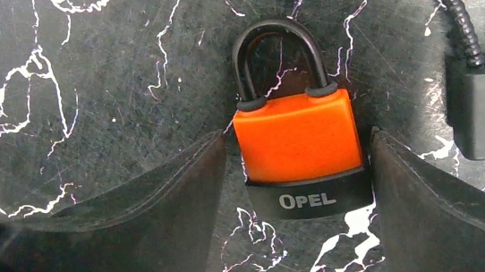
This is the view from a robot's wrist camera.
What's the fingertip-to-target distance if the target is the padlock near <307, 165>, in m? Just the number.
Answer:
0.020
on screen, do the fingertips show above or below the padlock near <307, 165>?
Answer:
above
